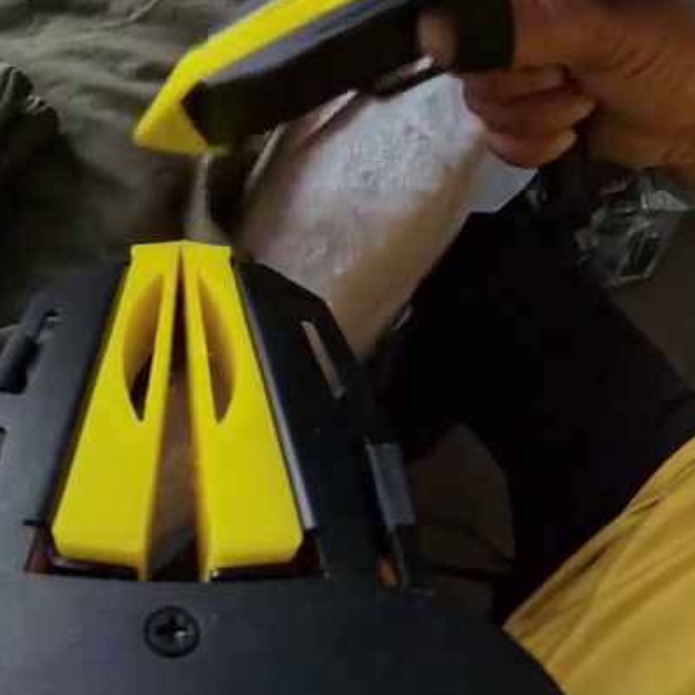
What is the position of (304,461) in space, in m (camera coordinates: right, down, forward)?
(-0.006, 0.018, 0.079)

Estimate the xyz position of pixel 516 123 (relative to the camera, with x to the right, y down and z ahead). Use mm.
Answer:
(61, -70, 155)

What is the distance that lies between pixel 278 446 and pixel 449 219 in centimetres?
22.2

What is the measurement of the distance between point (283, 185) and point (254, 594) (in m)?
0.178

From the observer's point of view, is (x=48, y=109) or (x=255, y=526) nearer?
(x=255, y=526)

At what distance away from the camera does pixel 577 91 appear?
14.3cm

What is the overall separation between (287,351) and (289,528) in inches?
1.36

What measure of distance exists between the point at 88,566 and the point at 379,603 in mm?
39

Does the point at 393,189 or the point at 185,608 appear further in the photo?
the point at 393,189

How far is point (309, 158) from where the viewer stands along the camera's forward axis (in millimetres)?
212

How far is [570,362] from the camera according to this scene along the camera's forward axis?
449mm

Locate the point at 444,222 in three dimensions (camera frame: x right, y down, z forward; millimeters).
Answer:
(54, -65, 266)

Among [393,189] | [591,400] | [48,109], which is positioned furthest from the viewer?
[591,400]

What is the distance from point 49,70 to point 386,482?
232 millimetres

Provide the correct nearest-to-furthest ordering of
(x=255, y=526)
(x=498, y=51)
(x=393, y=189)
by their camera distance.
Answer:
(x=255, y=526), (x=498, y=51), (x=393, y=189)

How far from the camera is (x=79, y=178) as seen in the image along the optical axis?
16.6cm

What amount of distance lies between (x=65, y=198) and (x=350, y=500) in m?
0.160

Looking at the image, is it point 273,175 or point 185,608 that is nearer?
point 185,608

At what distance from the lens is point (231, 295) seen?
103 mm

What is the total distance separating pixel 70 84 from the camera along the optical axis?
0.179m

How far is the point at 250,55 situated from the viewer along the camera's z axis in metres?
0.103

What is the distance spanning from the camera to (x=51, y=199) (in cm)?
16.0

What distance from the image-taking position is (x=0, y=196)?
0.152m
